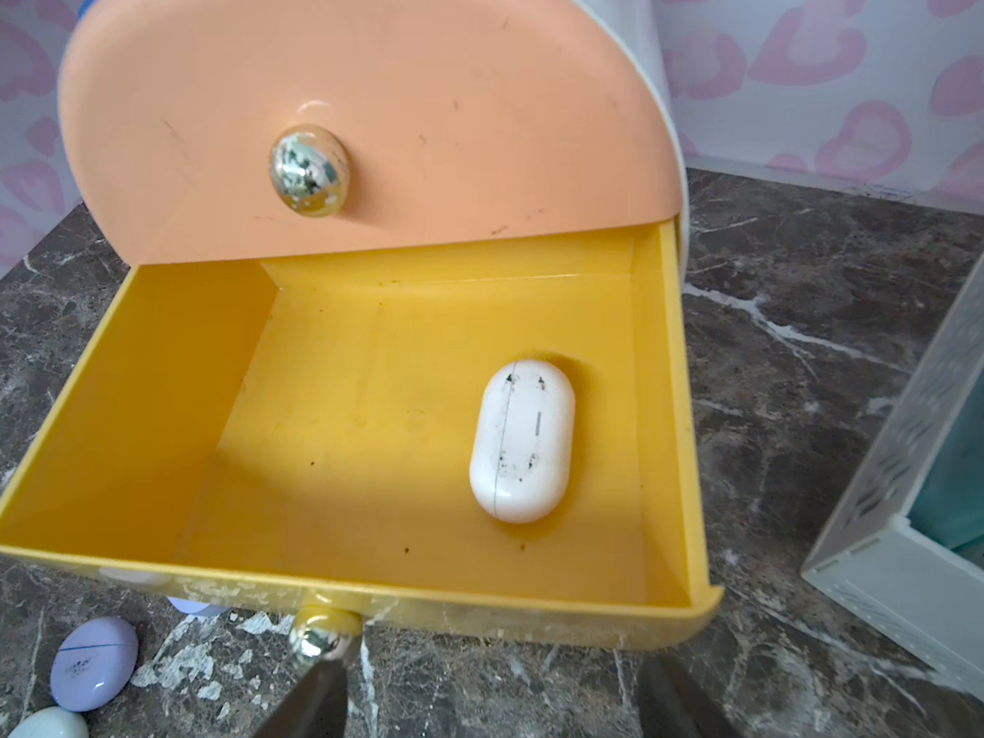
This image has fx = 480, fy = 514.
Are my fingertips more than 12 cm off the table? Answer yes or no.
Yes.
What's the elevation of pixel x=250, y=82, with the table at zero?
23.1 cm.
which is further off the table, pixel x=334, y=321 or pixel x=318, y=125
Pixel x=318, y=125.
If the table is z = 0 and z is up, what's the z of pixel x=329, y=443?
10.2 cm.
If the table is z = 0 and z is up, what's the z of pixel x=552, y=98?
21.7 cm.
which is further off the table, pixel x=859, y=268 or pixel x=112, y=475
Pixel x=112, y=475.
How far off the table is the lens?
29.2 cm.
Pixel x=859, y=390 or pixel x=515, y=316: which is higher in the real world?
Pixel x=515, y=316.
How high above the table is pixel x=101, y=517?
14.3 cm.
